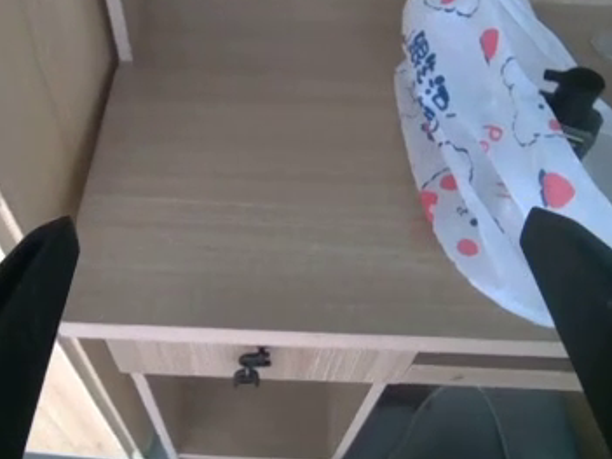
Prompt: Find which of the surface at (133, 349) and the surface at (557, 404) lies farther from the camera.
Response: The surface at (557, 404) is further away.

Prompt: Judging from the image, how far is the surface at (309, 290) from the surface at (133, 349)?
Response: Looks like 6.9 in.

Prompt: Estimate the distance that separates the surface at (557, 404) and the surface at (39, 7).
Response: It's about 45.6 in.

Prompt: Compare the depth of the surface at (39, 7) and the surface at (107, 205); which is closer to the camera?
Response: The surface at (39, 7) is nearer.

Prompt: Quick sanity check: the surface at (93, 259) more than 30 in out from the camera?
Response: No

Prompt: distance the surface at (58, 84) and the surface at (107, 205)
Response: The distance is about 4.4 in.

